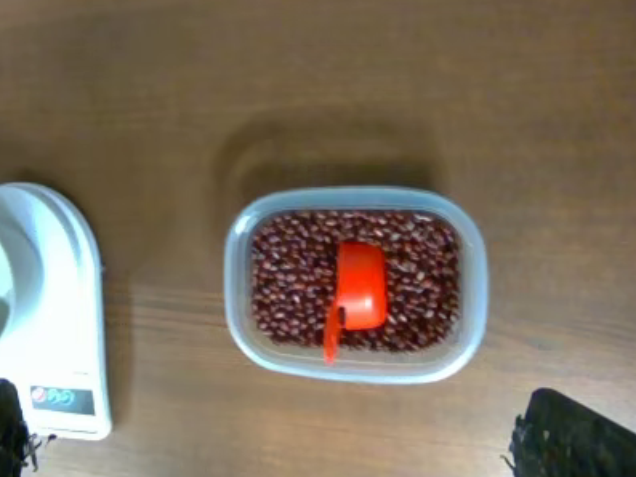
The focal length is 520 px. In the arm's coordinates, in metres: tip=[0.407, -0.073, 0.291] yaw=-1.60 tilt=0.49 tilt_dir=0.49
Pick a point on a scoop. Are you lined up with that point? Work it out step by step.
Scoop: at (358, 304)
Where the gripper would land: (378, 275)
Gap right in the image: about -0.012 m
Gap up in the image: about -0.018 m
Image right, in the arm's axes = (cos(yaw), sin(yaw)) = (cos(-1.60), sin(-1.60)) = (-0.029, -1.000)
Image up, in the arm's axes = (-sin(yaw), cos(yaw)) = (1.000, -0.029)
Move = gap right * image right + gap up * image up = -0.012 * (-0.029, -1.000) + (-0.018) * (1.000, -0.029) = (-0.018, 0.013) m
Goal = tip + move = (0.407, -0.073) + (-0.018, 0.013) = (0.389, -0.060) m
Length of the move = sqrt((-0.018)^2 + 0.013^2) = 0.022 m
Lined up (within 0.02 m)? 0.022 >= 0.02, so no
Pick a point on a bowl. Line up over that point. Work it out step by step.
Bowl: at (426, 365)
Where the gripper would land: (378, 275)
Gap right in the image: about 0.030 m
Gap up in the image: about -0.053 m
Image right, in the arm's axes = (cos(yaw), sin(yaw)) = (cos(-1.60), sin(-1.60)) = (-0.029, -1.000)
Image up, in the arm's axes = (-sin(yaw), cos(yaw)) = (1.000, -0.029)
Move = gap right * image right + gap up * image up = 0.030 * (-0.029, -1.000) + (-0.053) * (1.000, -0.029) = (-0.054, -0.028) m
Goal = tip + move = (0.407, -0.073) + (-0.054, -0.028) = (0.353, -0.101) m
Length of the move = sqrt((-0.054)^2 + (-0.028)^2) = 0.061 m
Lined up before moving (within 0.02 m)? 0.061 >= 0.02, so no
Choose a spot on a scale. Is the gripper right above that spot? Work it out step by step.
Scale: at (48, 356)
Where the gripper would land: (378, 275)
Gap right in the image: about -0.280 m
Gap up in the image: about -0.083 m
Image right, in the arm's axes = (cos(yaw), sin(yaw)) = (cos(-1.60), sin(-1.60)) = (-0.029, -1.000)
Image up, in the arm's axes = (-sin(yaw), cos(yaw)) = (1.000, -0.029)
Move = gap right * image right + gap up * image up = -0.280 * (-0.029, -1.000) + (-0.083) * (1.000, -0.029) = (-0.075, 0.282) m
Goal = tip + move = (0.407, -0.073) + (-0.075, 0.282) = (0.332, 0.209) m
Length of the move = sqrt((-0.075)^2 + 0.282^2) = 0.292 m
Lined up (within 0.02 m)? 0.292 >= 0.02, so no
